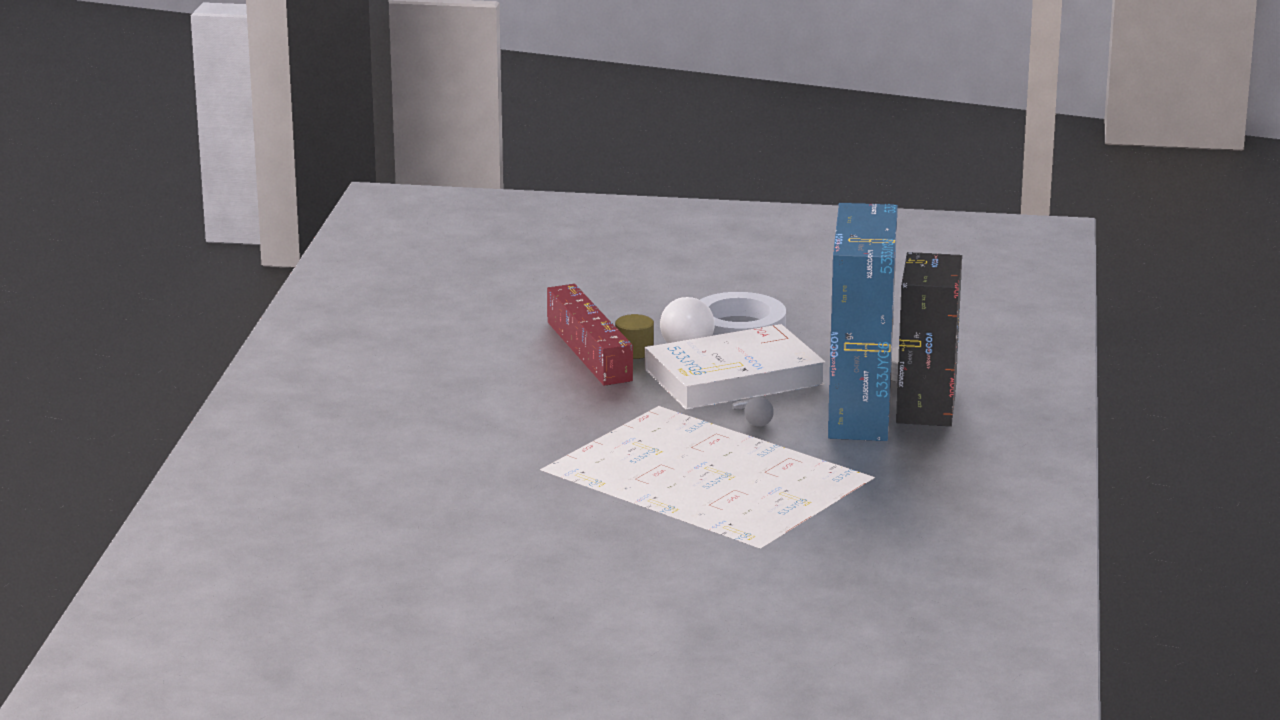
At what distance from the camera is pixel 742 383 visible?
3.286 metres

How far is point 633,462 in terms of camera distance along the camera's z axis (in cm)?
314.1

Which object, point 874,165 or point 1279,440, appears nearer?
point 1279,440

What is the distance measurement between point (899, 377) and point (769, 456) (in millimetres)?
180

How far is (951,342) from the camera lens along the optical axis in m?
3.182

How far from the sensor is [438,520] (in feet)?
9.893

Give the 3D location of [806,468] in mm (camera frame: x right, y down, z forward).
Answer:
(181, 118, 3127)

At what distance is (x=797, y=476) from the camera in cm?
310.9

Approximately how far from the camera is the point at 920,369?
3201mm

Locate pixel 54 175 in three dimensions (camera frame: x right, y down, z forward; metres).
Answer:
(-1.227, -0.387, 6.020)

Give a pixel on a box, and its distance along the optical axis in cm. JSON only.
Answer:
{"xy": [928, 338], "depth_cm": 318.5}

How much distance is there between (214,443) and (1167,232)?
296.9 centimetres

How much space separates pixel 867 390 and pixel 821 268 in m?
0.512

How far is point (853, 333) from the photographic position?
314.1 cm

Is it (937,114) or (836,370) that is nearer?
(836,370)

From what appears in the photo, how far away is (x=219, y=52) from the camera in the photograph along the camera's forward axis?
550.0cm

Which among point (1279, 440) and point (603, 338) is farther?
point (1279, 440)

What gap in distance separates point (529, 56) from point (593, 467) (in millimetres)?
3723
